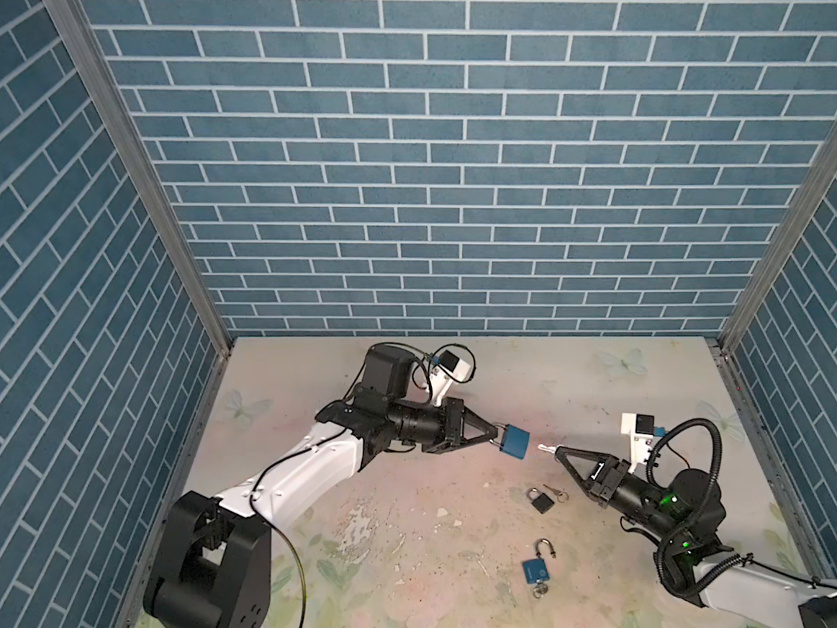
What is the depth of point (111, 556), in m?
0.869
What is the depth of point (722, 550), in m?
0.670
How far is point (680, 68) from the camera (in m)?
0.825
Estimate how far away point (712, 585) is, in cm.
62.4
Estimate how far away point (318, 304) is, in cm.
118.7
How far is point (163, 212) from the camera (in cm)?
98.4
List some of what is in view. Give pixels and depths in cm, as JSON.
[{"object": "black padlock with keys", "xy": [543, 501], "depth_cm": 97.8}, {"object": "blue padlock near with key", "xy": [535, 570], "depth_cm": 88.3}]
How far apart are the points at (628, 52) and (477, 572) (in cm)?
85.4
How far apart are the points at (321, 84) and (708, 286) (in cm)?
86.7
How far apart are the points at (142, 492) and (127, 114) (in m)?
0.643
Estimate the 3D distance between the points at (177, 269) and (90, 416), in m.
0.387
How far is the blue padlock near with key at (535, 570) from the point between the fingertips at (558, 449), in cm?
22.8
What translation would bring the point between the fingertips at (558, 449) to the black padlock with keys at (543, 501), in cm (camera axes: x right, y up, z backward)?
0.5, -11.6, -17.9
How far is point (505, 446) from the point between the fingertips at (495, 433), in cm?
2.4
